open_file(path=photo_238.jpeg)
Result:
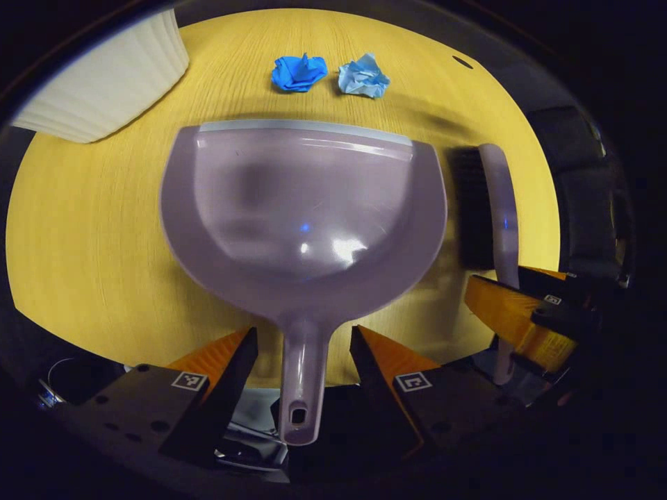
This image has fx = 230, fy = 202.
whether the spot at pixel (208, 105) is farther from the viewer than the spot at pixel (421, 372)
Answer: yes
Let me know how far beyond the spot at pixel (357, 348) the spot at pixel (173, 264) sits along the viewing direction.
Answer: 24mm
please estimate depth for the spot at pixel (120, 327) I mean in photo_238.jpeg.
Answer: 146mm
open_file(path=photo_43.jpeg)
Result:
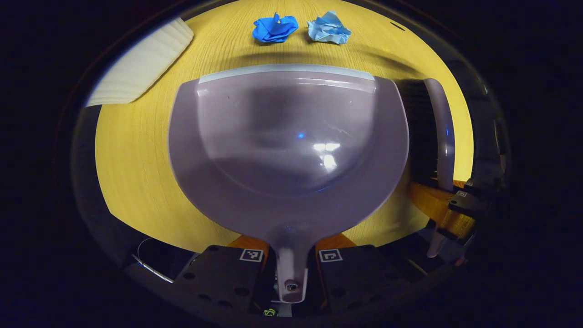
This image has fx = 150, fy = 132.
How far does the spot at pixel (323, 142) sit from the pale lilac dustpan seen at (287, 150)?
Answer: 35mm
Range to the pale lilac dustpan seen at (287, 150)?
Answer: 132mm
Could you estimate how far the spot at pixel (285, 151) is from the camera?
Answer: 133mm
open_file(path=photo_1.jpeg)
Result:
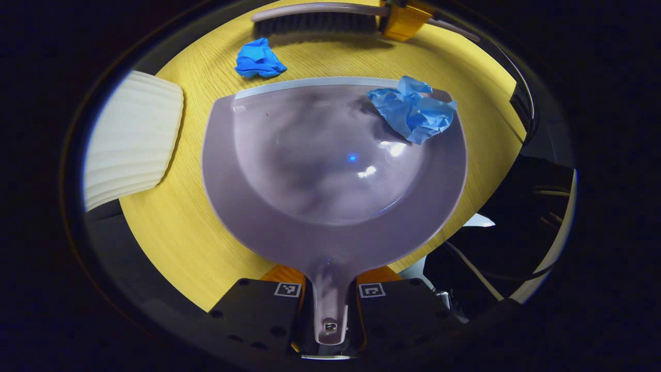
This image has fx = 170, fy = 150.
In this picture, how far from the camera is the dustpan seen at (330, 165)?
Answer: 135mm
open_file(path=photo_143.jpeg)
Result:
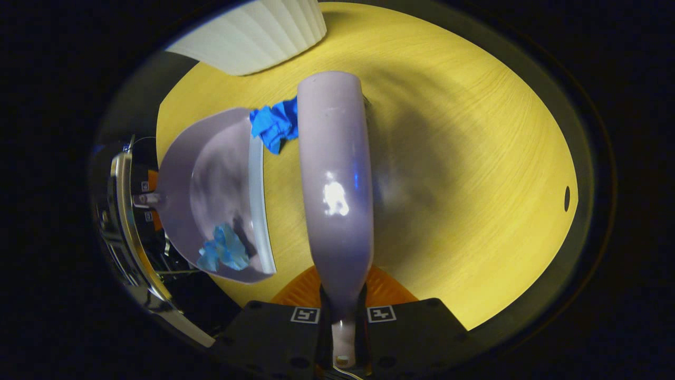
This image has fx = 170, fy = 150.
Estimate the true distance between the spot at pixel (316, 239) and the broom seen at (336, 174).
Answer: 38mm
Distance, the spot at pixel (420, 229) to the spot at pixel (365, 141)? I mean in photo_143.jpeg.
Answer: 103mm
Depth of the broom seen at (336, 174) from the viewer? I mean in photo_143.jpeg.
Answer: 73mm
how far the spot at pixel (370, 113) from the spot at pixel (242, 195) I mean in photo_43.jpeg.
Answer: 157mm
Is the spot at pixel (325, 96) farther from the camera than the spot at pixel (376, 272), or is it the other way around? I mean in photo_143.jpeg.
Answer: the spot at pixel (376, 272)
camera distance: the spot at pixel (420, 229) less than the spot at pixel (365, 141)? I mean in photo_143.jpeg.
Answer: no
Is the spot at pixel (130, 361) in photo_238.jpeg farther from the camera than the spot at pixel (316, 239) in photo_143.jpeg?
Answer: yes
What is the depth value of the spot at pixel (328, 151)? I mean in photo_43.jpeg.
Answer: 133mm
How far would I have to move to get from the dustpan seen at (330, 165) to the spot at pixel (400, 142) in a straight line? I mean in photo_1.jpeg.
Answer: 67mm
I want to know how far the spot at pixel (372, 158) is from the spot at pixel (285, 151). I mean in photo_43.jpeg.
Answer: 85mm
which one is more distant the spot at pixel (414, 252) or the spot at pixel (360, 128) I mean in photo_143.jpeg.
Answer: the spot at pixel (414, 252)
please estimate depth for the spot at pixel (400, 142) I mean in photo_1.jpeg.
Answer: 130mm
